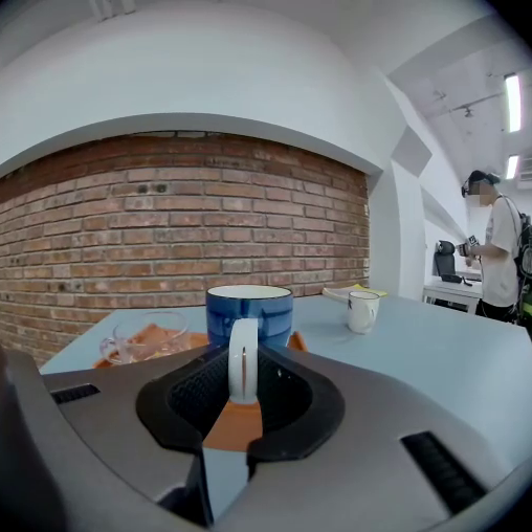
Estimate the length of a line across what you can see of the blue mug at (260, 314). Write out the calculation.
Physical size ≈ 6.9 cm
Opposite edges: (207, 316), (292, 314)
Size in the image = √((292 − 207)² + (316 − 314)²) = 85 px
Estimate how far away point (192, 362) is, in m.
0.08
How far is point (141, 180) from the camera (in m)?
0.48
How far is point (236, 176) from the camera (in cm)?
55.9
